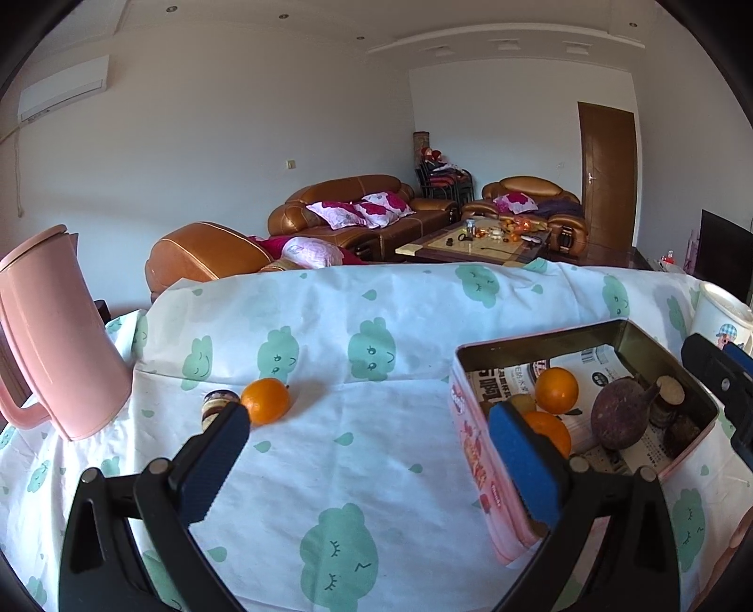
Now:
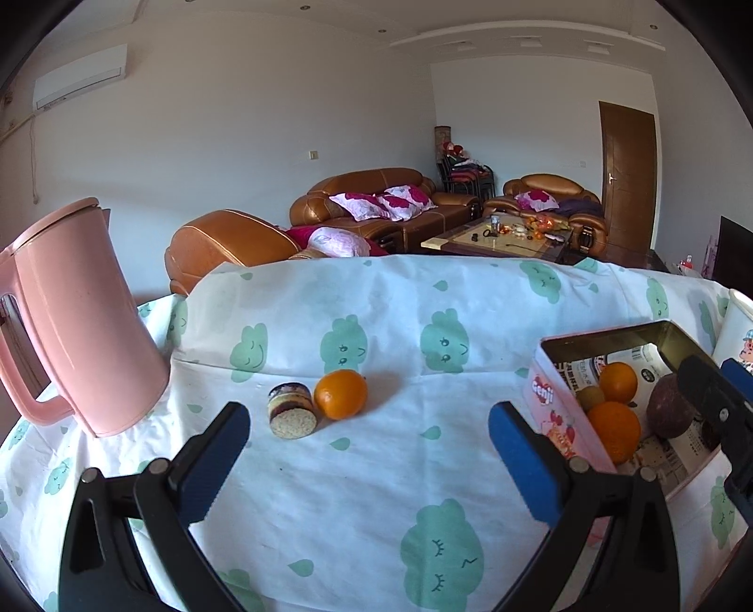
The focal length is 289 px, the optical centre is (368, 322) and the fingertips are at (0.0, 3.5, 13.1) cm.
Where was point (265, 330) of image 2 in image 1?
[210, 342]
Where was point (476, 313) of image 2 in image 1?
[405, 321]
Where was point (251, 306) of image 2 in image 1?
[199, 320]
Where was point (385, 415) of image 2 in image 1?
[305, 421]
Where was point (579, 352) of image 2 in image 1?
[517, 357]
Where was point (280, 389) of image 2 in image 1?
[211, 395]
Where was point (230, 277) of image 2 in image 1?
[184, 293]
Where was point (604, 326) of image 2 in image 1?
[549, 329]
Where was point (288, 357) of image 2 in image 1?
[229, 367]
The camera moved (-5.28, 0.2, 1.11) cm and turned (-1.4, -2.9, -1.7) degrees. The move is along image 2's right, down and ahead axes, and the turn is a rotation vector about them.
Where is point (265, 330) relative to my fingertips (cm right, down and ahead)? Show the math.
Same point in image 1: (210, 342)
Lens distortion: too large to triangulate
Depth ≈ 27.3 cm
Right of the camera ≈ -10.2 cm
Down from the camera ≈ 0.8 cm
From the fingertips = (right, down, depth) - fingertips = (-10.2, 0.8, 27.3) - (0.0, 3.5, 13.1) = (-10.2, -2.7, 14.2) cm
Is that point where the fingertips would close? no
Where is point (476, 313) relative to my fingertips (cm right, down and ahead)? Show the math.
Same point in image 1: (405, 321)
Lens distortion: too large to triangulate
Depth ≈ 25.6 cm
Right of the camera ≈ 10.1 cm
Down from the camera ≈ -0.8 cm
From the fingertips = (right, down, depth) - fingertips = (10.1, -0.8, 25.6) - (0.0, 3.5, 13.1) = (10.1, -4.3, 12.5) cm
Is that point where the fingertips would close? no
